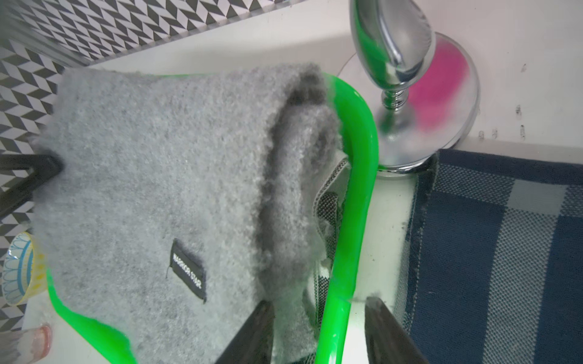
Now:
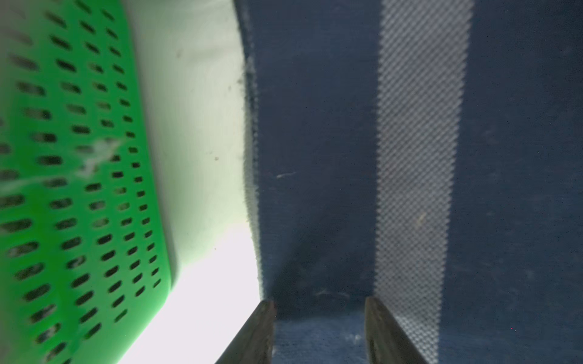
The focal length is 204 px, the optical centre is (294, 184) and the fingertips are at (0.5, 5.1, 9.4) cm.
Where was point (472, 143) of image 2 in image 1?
[550, 312]
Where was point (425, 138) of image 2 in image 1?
[520, 299]
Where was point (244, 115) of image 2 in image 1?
[401, 243]
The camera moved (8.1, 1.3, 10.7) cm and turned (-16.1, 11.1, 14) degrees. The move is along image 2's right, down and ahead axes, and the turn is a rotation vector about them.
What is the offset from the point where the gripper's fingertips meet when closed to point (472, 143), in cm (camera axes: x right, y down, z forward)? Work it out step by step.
In image 1: (550, 312)
Lens distortion: small, but non-square pixels can throw off triangulation
Estimated depth ≈ 8.7 cm
Right of the camera = (x - centre x) * depth / focal length = (472 - 294) * 8.7 / 204 = 7.6 cm
Down from the camera = (y - centre y) * depth / focal length = (143 - 184) * 8.7 / 204 = -1.7 cm
From the fingertips = (right, down, depth) - fingertips = (7.6, -1.7, 8.7) - (0.5, 5.1, 9.4) = (7.1, -6.8, -0.7) cm
If I closed now, would that point be between the fingertips? no
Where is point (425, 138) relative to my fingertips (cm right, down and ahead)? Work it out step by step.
In image 1: (520, 299)
Lens distortion: small, but non-square pixels can throw off triangulation
Estimated depth ≈ 9.0 cm
Right of the camera = (x - centre x) * depth / focal length = (425 - 294) * 9.0 / 204 = 5.8 cm
Down from the camera = (y - centre y) * depth / focal length = (138 - 184) * 9.0 / 204 = -2.0 cm
From the fingertips = (right, down, depth) - fingertips = (5.8, -2.0, 9.0) - (0.5, 5.1, 9.4) = (5.3, -7.1, -0.4) cm
If I closed now, would that point be between the fingertips? no
